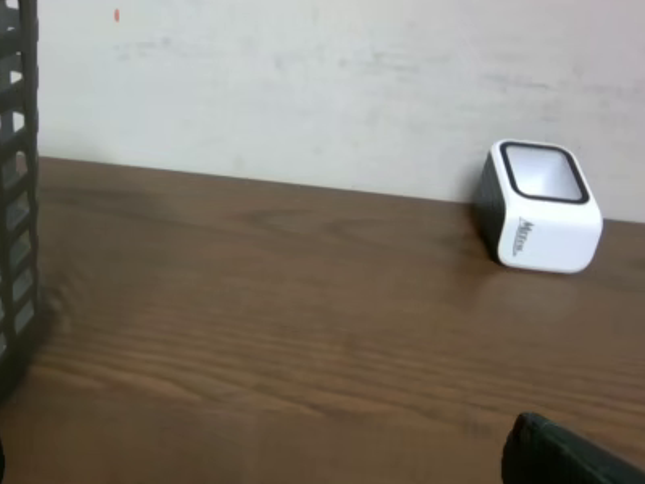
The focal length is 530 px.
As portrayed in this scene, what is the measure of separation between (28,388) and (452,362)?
0.286m

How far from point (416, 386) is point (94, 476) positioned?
21.0 centimetres

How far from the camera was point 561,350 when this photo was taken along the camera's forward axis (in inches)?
16.50

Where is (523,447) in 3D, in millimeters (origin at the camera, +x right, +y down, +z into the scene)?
(34, 35, 94)

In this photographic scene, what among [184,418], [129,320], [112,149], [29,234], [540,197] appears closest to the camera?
[29,234]

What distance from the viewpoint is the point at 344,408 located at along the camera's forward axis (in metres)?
0.331

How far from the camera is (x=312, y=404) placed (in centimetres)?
33.1

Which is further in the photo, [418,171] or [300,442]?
[418,171]

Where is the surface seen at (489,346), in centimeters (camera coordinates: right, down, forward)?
(12.3, 7.9, 41.1)

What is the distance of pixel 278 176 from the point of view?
2.060ft

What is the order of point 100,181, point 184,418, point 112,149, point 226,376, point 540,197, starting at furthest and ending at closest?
1. point 112,149
2. point 100,181
3. point 540,197
4. point 226,376
5. point 184,418

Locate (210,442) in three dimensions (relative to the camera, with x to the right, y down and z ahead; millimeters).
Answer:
(-64, 115, 291)

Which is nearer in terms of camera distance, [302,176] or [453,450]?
[453,450]

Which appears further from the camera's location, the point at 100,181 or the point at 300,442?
the point at 100,181

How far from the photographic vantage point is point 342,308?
0.424m

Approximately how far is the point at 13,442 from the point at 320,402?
0.594 feet

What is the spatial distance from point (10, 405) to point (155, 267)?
172 mm

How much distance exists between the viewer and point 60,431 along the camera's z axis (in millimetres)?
278

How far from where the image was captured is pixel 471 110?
0.593 metres

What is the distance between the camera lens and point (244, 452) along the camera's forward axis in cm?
29.0

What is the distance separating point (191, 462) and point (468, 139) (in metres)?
0.466

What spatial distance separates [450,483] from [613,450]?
0.113m

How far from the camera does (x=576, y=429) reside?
0.349 meters
